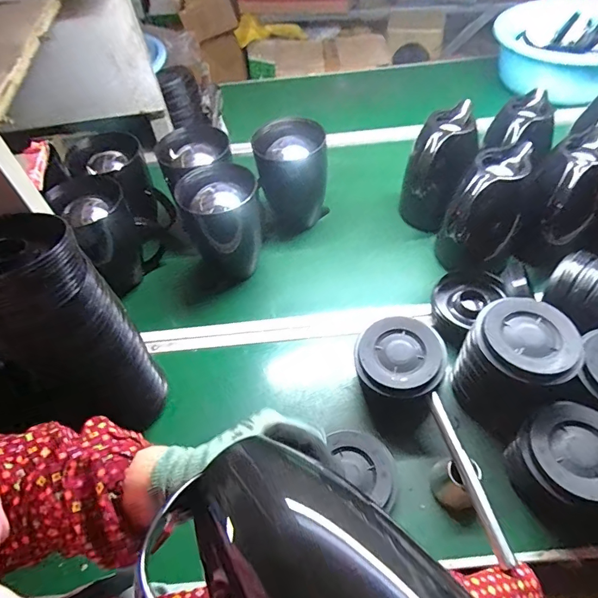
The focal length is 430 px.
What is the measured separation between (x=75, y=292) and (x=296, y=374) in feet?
1.310

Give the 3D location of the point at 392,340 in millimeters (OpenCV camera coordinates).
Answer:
(130, 57, 590)

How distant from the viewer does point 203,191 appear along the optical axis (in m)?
0.662

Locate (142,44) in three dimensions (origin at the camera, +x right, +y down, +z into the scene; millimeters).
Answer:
(-276, -448, 752)

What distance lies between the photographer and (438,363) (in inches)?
21.95

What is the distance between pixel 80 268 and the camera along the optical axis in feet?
1.461

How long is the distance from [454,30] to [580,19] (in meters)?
1.059

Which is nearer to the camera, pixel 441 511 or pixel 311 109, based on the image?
pixel 441 511

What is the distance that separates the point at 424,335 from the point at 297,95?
85.0 cm

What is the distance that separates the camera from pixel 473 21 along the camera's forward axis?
189.3 cm

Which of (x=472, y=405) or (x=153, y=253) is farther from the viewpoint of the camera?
(x=153, y=253)

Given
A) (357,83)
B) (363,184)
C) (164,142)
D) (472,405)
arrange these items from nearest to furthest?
(472,405)
(164,142)
(363,184)
(357,83)

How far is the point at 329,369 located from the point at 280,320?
12.2 centimetres

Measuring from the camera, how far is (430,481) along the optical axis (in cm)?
54.7

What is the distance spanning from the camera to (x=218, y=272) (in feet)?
2.485

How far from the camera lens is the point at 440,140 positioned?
0.681 m

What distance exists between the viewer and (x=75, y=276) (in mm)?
432

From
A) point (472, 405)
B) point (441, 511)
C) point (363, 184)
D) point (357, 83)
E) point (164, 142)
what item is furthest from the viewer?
point (357, 83)

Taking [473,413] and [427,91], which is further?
[427,91]

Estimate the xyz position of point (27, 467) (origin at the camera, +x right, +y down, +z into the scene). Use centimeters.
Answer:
(-22.6, 14.0, 35.5)

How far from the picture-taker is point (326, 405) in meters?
0.626

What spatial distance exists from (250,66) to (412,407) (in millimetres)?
1781

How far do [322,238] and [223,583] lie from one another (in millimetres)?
603
